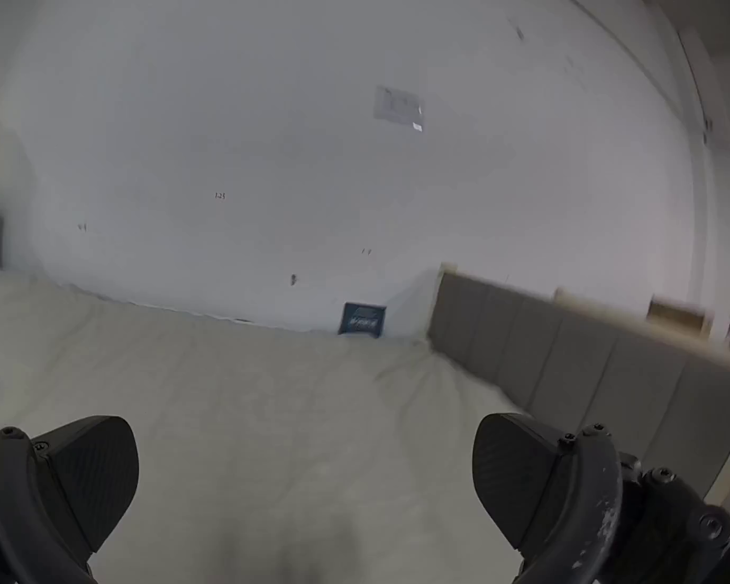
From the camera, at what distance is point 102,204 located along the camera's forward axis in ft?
2.88

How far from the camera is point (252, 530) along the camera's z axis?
0.904 feet

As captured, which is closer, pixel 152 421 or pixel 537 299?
pixel 152 421

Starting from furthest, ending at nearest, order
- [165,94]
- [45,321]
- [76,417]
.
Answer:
[165,94]
[45,321]
[76,417]

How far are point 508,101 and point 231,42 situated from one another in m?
1.36

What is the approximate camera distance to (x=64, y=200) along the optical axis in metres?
0.81

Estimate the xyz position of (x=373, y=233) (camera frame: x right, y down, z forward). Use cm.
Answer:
(3.8, -23.7, 120.2)

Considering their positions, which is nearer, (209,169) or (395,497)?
(395,497)

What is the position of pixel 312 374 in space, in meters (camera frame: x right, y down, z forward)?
(-0.128, 0.212, 0.740)

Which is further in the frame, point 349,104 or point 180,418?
point 349,104

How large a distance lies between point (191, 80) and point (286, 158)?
0.55m

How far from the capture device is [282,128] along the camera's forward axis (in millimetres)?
1026

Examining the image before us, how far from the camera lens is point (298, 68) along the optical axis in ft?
3.23

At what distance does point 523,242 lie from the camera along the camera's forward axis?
1408mm

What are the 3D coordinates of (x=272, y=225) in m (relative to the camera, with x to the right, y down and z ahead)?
(-0.352, -0.257, 1.091)

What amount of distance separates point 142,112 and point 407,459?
4.835 ft

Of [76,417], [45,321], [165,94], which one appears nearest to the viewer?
[76,417]

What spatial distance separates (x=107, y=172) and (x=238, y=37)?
2.679 ft

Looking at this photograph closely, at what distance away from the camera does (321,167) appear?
109.8cm

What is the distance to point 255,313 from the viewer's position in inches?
44.68

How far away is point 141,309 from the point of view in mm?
848

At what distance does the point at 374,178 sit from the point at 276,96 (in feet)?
1.72

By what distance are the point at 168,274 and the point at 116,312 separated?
309 mm
